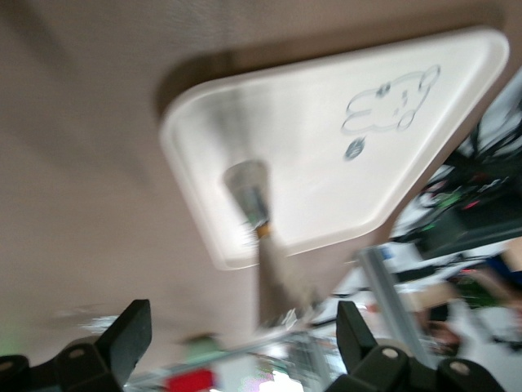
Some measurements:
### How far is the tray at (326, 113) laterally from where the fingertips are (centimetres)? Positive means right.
5.2

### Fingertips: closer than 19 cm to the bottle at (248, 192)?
yep

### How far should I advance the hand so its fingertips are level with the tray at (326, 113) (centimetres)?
5.7

